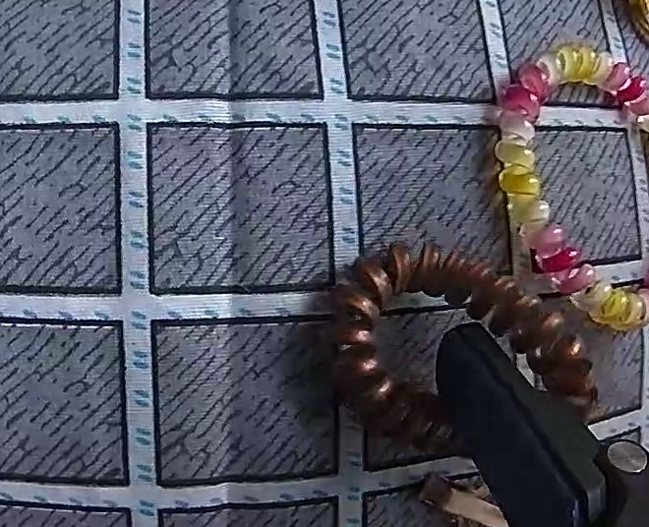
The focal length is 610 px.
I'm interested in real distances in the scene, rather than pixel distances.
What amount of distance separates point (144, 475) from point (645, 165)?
0.14 metres

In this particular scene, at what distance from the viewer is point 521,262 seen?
0.14 meters

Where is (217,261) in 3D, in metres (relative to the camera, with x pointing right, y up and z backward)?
(-0.021, 0.000, -0.118)

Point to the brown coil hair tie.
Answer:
(428, 344)

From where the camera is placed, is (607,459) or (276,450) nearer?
(607,459)

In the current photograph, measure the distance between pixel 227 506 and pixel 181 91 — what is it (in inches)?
3.38

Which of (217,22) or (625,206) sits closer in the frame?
(217,22)

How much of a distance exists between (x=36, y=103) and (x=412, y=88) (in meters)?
0.08

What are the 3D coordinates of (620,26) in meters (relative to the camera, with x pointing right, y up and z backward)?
(0.088, 0.061, -0.150)

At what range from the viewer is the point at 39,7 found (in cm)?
10.9

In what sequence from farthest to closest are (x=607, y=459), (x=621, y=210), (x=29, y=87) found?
(x=621, y=210) → (x=29, y=87) → (x=607, y=459)

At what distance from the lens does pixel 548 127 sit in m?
0.14

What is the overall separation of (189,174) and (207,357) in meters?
0.04

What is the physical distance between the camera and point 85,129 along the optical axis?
11.1 centimetres

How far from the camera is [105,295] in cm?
11.2

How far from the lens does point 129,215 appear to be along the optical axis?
11.4 cm

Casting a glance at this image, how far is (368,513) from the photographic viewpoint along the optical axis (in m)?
0.12

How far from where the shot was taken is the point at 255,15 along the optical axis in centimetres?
12.1
